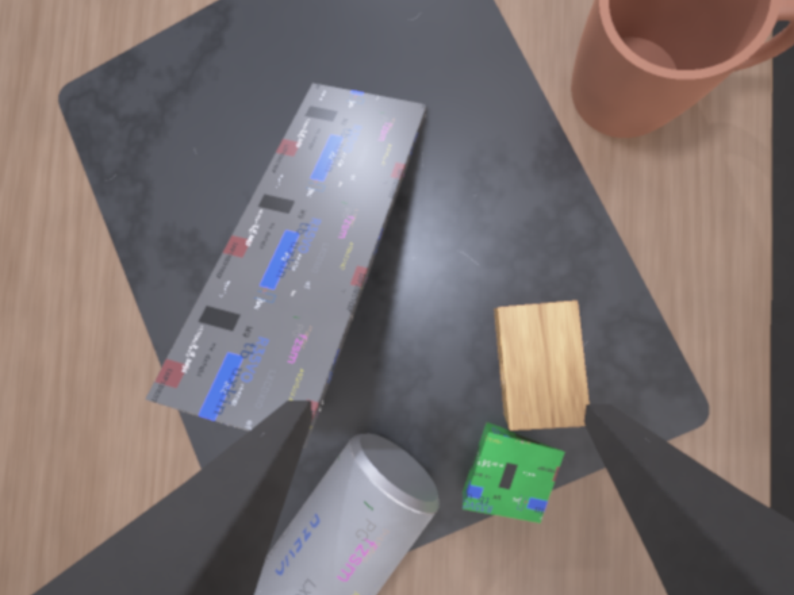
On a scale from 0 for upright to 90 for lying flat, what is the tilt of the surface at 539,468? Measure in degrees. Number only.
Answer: 63
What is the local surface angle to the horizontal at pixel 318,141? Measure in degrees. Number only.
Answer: 23
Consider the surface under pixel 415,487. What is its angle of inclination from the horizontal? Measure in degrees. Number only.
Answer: 90
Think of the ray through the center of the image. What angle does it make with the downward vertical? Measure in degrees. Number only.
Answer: 9
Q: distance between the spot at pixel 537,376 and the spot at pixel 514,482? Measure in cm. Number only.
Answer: 7.5
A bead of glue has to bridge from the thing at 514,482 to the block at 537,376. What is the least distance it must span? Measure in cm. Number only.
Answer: 0.8
